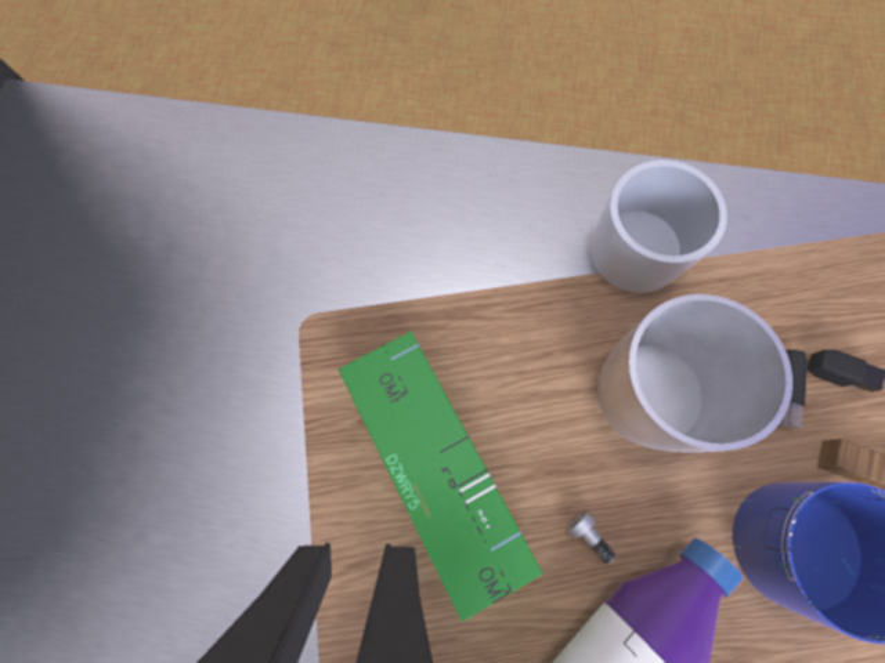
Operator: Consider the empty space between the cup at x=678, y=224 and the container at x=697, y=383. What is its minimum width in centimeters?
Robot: Around 3.0cm.
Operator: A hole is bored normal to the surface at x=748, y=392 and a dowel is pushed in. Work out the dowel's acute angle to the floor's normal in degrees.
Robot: Around 88°.
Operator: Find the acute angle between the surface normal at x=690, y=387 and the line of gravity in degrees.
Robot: Around 1°.
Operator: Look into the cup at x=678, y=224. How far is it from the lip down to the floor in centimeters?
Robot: Around 5.4cm.
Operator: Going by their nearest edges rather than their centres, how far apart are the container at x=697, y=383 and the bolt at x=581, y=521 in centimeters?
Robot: Around 5.2cm.
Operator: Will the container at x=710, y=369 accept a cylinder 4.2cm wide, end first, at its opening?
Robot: Yep.
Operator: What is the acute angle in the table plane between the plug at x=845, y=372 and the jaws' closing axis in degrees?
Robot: Around 23°.
